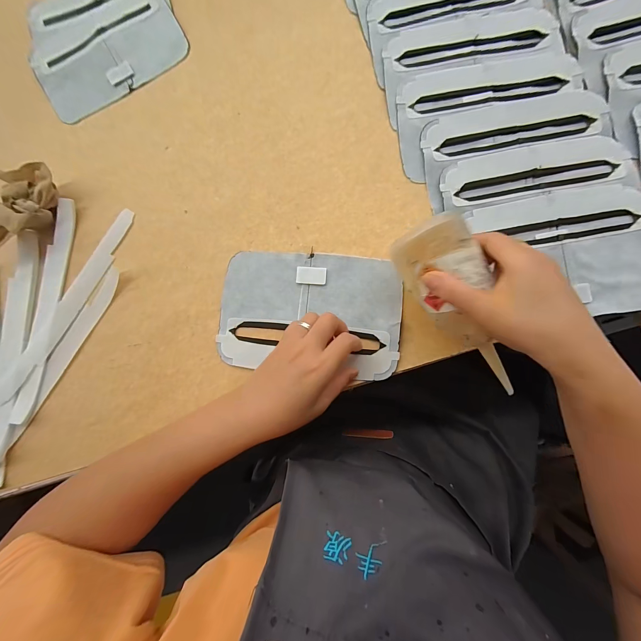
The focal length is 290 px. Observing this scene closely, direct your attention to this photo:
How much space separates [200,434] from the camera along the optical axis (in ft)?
0.824

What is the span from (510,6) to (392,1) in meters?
0.135

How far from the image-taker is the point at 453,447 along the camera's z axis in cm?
45.5

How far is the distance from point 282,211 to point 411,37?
25.6 centimetres

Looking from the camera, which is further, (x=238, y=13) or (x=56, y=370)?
(x=238, y=13)

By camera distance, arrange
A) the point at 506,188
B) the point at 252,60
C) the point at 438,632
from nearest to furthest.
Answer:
the point at 438,632 → the point at 506,188 → the point at 252,60

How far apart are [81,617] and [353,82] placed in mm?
525

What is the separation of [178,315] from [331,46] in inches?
14.67

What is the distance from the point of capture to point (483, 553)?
0.233 metres

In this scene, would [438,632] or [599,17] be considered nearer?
[438,632]

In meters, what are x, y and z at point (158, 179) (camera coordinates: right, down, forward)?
(-0.197, -0.171, 0.356)

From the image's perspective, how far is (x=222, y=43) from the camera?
1.211 feet

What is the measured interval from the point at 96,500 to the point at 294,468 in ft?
0.514

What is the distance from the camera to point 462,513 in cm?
34.0

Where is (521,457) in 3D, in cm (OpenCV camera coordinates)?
(31.3, 21.4, 45.6)

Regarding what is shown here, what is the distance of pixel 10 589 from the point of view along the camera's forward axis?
0.592 ft

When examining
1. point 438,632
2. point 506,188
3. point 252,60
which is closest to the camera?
point 438,632

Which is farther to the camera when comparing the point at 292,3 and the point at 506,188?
the point at 292,3

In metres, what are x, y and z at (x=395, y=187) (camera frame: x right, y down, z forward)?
(0.085, -0.151, 0.331)

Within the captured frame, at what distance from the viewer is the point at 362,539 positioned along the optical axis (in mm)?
195

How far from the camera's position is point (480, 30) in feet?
1.111

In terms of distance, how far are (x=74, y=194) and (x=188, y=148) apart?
0.151 m

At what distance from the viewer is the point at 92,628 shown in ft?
0.555
